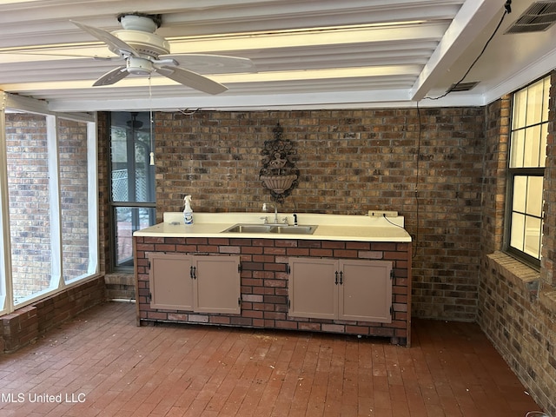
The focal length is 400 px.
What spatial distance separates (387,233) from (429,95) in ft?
4.54

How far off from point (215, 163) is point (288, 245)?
1394 mm

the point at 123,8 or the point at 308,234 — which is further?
the point at 308,234

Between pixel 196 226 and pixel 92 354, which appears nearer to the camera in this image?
pixel 92 354

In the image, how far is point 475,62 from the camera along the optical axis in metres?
2.85

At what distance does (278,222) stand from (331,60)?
1.99 metres

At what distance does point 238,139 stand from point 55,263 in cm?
236

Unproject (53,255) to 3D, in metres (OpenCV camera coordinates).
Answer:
(-2.38, 0.50, 4.29)

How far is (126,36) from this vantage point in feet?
6.31

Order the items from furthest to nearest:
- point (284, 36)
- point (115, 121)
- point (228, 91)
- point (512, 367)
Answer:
point (115, 121) → point (228, 91) → point (512, 367) → point (284, 36)

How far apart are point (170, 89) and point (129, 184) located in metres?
1.62

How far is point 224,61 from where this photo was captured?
2.02 m

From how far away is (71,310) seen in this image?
431 centimetres

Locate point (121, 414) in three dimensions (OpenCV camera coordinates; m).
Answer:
(-1.01, 1.32, 2.60)

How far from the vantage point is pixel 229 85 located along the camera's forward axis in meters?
3.45

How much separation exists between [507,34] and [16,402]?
3.87m

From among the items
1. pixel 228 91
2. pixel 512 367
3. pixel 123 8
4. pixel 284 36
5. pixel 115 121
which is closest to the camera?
pixel 123 8

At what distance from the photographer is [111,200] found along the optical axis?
16.0 feet

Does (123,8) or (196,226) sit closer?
(123,8)

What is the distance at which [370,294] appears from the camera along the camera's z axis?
359 centimetres

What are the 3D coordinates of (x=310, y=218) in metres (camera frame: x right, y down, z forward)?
(0.35, 0.11, 4.32)

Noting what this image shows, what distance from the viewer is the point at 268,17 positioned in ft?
6.65

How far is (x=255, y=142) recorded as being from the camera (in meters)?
4.41
